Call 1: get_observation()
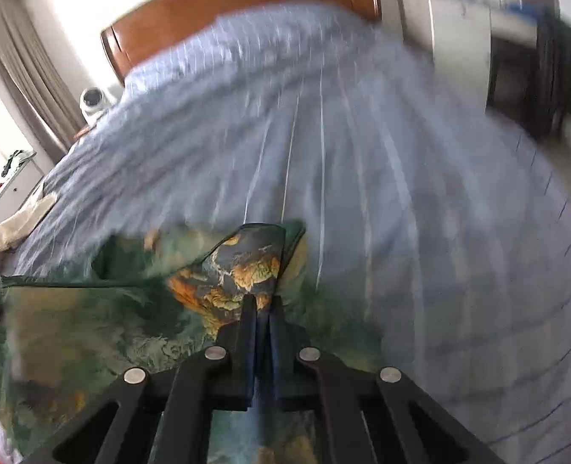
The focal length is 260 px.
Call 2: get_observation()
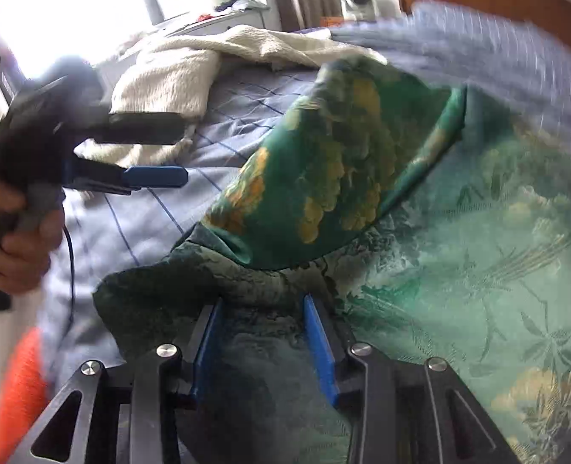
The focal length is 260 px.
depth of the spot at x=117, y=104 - 0.326 m.
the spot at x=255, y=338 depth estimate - 0.129 m.
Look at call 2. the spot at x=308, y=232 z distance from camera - 0.142 m.
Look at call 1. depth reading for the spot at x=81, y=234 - 0.391 m.
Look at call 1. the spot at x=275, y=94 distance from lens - 0.559 m.
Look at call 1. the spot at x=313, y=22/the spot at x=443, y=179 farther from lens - The spot at x=313, y=22.
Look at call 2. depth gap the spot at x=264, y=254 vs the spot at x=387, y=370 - 0.064 m.
